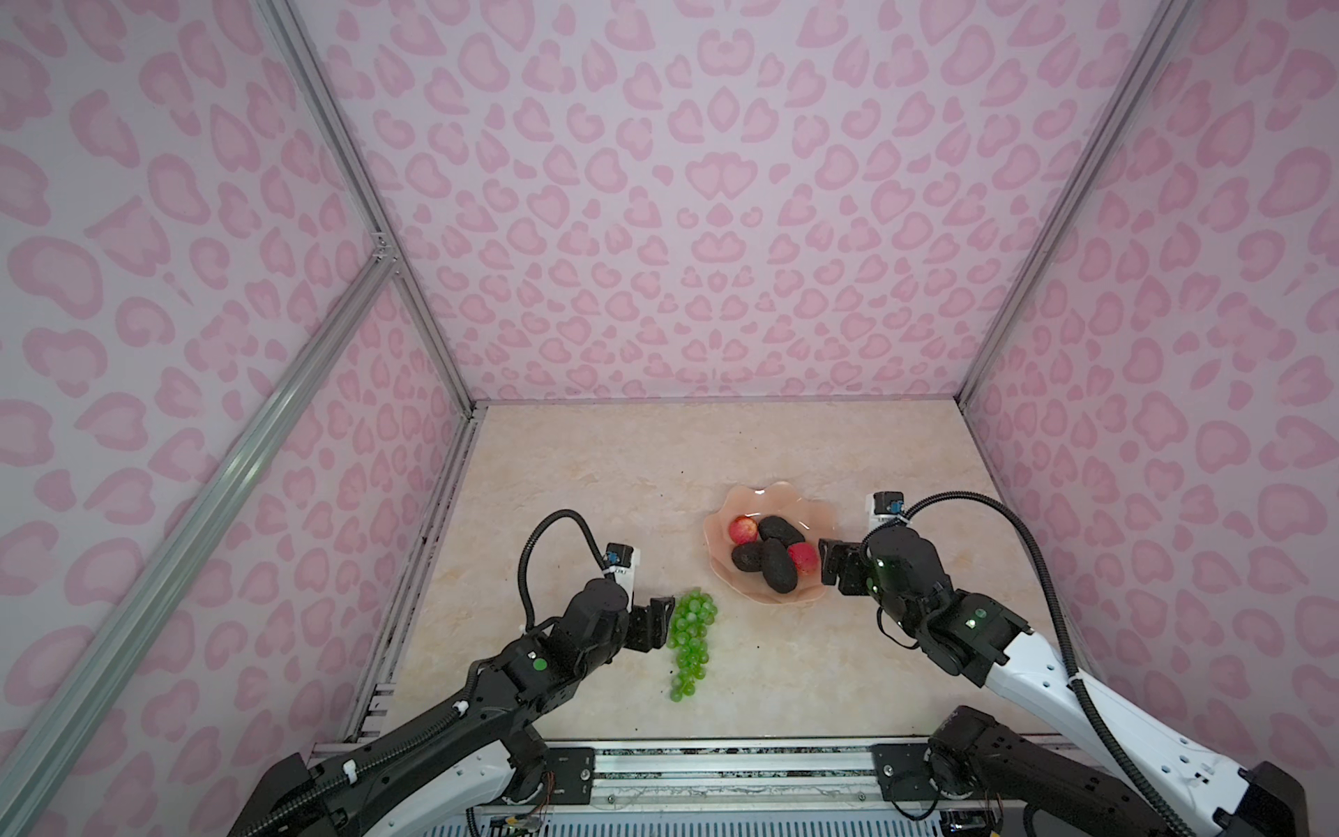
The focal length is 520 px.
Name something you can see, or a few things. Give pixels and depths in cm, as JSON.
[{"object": "dark avocado", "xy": [777, 566], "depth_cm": 87.8}, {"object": "red apple", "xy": [805, 559], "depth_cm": 90.0}, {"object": "red apple near grapes", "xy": [743, 529], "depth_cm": 94.6}, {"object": "dark avocado", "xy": [747, 556], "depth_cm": 91.6}, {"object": "aluminium base rail", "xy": [848, 775], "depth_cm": 75.8}]
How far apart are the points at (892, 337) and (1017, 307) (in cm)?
23.8
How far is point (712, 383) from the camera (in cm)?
123.3
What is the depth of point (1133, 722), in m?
0.45
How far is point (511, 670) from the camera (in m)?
0.57
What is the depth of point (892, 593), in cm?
60.1
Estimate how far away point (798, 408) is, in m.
1.23
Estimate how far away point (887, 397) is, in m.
1.25
